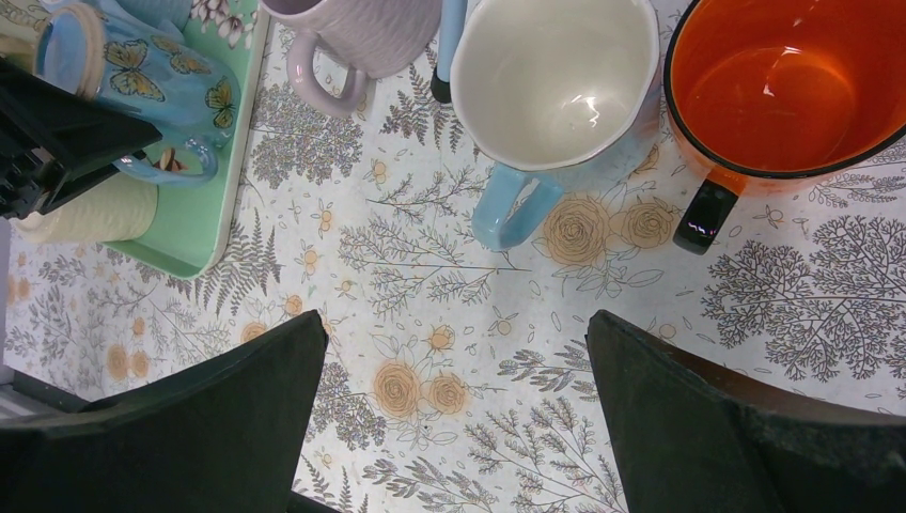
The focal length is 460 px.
[request] Pushing the tray at column 181, row 246 from its left side in the image, would it travel toward the middle or the edge of the photo?
[reply] the middle
[request] Were this image turned on its side counterclockwise, would the lavender mug at column 372, row 34 be shown above or below the light blue mug at column 118, row 64?
[reply] above
[request] If the light blue mug at column 118, row 64 were turned to face the lavender mug at column 372, row 34, would it be facing to the left or right in the photo?
[reply] right
